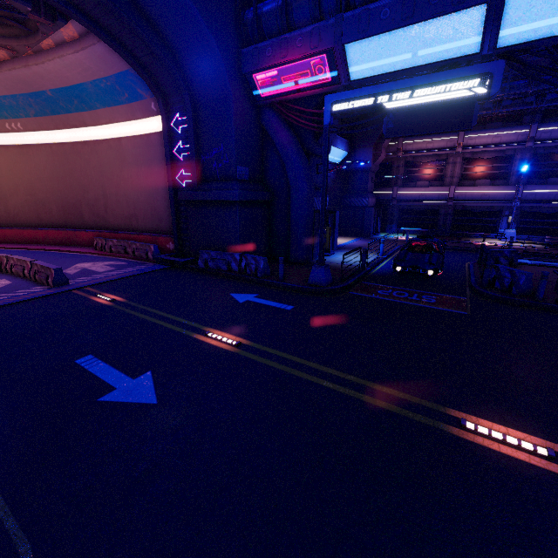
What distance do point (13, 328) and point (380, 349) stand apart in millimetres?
10724

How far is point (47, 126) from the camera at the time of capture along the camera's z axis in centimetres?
2009

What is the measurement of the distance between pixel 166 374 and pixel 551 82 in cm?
1444

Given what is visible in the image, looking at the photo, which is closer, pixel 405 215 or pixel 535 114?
pixel 535 114

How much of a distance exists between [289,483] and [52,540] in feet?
9.26

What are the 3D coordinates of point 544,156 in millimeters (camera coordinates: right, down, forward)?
(22198, -10243, 23328)

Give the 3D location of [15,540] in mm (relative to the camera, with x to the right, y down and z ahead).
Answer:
(-3028, 2998, 3203)

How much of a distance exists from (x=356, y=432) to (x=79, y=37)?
20802mm

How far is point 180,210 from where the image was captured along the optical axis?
17.0 m

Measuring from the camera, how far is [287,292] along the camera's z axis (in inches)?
460

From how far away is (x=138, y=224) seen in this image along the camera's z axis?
20.1m

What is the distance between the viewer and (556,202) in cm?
2298

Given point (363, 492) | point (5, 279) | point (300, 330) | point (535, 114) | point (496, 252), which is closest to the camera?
point (363, 492)

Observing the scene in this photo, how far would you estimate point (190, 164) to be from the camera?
15.7 meters

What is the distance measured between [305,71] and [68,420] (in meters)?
14.7

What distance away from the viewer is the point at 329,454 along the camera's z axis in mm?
4277

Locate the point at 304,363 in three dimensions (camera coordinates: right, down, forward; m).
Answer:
(0.61, 2.01, 6.66)

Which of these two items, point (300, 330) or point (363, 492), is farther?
point (300, 330)

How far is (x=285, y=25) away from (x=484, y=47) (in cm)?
773

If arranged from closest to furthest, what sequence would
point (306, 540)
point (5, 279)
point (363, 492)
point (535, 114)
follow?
point (306, 540) < point (363, 492) < point (5, 279) < point (535, 114)

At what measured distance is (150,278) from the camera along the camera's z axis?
13664mm

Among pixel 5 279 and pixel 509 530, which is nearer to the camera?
pixel 509 530

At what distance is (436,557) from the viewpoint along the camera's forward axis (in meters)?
3.05
